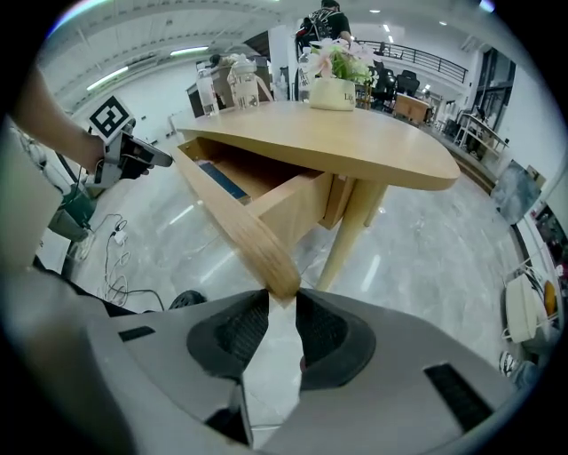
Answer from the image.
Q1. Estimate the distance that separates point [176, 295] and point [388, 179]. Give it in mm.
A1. Roughly 704 millimetres

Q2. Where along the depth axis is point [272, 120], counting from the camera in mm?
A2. Roughly 177 millimetres

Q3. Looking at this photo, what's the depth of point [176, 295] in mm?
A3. Roughly 426 millimetres

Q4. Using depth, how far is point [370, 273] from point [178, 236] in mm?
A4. Roughly 925 millimetres

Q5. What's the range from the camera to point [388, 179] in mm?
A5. Roughly 83 millimetres

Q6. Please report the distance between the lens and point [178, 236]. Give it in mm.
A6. Roughly 609 millimetres

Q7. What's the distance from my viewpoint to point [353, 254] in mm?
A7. Roughly 511 millimetres

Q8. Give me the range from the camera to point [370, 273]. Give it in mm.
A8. Roughly 459 millimetres

